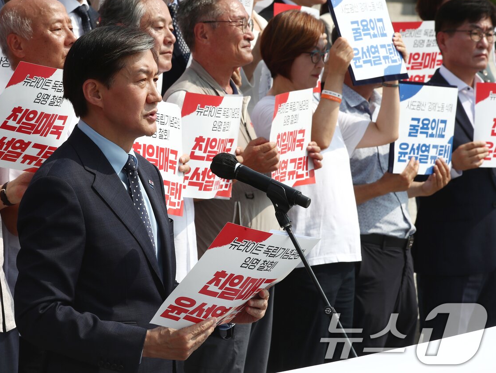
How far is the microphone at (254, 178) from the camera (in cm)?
536.3
